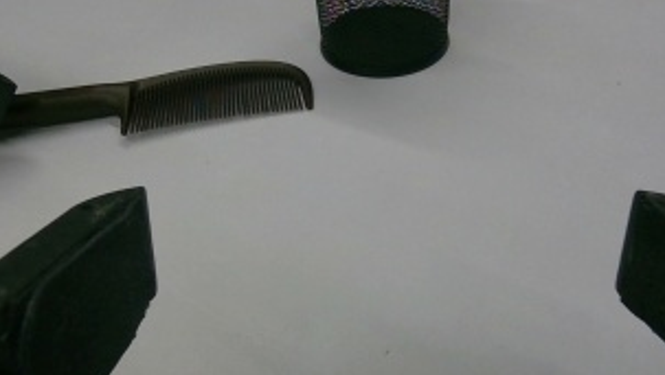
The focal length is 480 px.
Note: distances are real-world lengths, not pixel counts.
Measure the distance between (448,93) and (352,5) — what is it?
7.2 centimetres

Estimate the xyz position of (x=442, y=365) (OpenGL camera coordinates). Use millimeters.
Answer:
(37, -60, -162)

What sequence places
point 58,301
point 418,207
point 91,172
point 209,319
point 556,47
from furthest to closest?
1. point 556,47
2. point 91,172
3. point 418,207
4. point 209,319
5. point 58,301

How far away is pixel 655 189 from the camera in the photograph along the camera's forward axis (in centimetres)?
20.4

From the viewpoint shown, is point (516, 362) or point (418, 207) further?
point (418, 207)

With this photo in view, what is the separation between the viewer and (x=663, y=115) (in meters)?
0.235

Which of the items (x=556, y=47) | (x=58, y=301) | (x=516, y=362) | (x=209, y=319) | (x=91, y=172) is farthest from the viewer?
(x=556, y=47)

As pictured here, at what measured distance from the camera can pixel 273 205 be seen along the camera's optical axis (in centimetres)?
22.0

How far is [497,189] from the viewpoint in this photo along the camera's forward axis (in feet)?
0.698

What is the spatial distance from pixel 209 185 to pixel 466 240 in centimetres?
12.3

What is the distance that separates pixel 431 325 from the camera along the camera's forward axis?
172 mm

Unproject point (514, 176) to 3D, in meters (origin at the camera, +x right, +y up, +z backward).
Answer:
(0.084, 0.005, -0.217)

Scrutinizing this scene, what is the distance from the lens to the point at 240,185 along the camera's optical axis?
231 mm

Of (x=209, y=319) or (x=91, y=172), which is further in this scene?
(x=91, y=172)

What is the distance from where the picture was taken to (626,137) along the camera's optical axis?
0.228m

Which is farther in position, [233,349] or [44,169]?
[44,169]

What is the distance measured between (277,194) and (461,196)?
84 millimetres

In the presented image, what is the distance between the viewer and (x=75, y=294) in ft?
0.213

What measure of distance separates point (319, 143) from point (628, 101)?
16.4 centimetres

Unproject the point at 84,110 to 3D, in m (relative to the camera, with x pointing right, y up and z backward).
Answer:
(-0.142, 0.044, -0.273)

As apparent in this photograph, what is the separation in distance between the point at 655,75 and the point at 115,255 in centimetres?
29.0

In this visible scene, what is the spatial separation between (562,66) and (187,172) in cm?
21.8

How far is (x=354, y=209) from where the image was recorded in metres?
0.213
